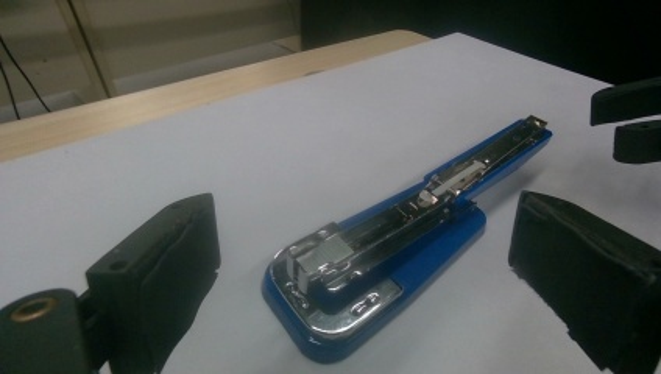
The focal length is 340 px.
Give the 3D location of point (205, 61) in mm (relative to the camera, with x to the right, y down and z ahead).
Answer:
(-531, -531, 1421)

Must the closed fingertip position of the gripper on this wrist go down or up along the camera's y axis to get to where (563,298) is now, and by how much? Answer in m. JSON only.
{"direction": "down", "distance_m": 0.018}

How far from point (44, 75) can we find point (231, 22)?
2.243ft

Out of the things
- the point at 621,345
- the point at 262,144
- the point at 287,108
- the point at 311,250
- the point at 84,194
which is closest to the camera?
the point at 621,345

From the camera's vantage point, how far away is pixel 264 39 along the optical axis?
1.53 meters

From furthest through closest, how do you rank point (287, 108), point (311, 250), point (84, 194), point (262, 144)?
point (287, 108) > point (262, 144) > point (84, 194) > point (311, 250)

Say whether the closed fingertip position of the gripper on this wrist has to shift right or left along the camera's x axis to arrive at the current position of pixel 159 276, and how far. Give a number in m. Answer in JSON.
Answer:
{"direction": "left", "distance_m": 0.043}

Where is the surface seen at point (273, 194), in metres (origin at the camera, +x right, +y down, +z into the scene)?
(-0.038, 0.004, 0.223)

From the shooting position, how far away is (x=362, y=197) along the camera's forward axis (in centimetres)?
22.6

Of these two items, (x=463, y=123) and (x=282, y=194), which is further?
(x=463, y=123)

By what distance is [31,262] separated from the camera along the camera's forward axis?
174mm

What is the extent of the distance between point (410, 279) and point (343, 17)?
3.783 ft

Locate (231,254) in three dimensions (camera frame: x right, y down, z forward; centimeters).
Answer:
(-5.5, 3.7, 18.6)

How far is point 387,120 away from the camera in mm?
301

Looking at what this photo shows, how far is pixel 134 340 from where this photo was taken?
0.06 m

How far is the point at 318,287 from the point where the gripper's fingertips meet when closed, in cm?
5.2

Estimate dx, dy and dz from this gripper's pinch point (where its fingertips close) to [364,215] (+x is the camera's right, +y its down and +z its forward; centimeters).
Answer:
(1.0, 0.9, 8.7)

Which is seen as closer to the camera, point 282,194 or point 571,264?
point 571,264

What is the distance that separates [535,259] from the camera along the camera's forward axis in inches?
3.32

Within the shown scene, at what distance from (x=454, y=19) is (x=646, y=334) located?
84.2 centimetres

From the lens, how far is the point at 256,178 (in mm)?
233

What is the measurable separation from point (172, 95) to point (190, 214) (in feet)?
1.05

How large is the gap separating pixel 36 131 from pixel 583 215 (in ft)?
1.25

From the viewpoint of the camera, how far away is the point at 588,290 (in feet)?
0.23

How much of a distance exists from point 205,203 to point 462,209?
155mm

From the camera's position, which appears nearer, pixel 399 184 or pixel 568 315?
pixel 568 315

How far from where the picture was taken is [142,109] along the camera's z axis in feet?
1.07
